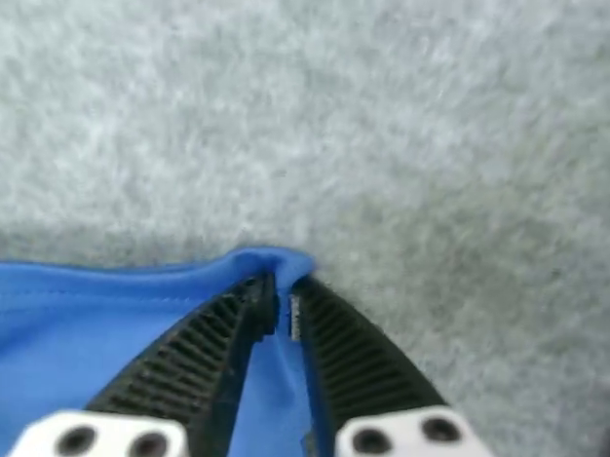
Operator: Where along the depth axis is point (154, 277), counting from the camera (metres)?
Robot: 0.116 m
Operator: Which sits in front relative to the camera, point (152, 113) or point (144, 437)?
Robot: point (144, 437)
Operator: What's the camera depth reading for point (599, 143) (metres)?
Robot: 0.102 m
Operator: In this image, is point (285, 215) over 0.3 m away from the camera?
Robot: no
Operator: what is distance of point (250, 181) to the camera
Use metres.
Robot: 0.109 m
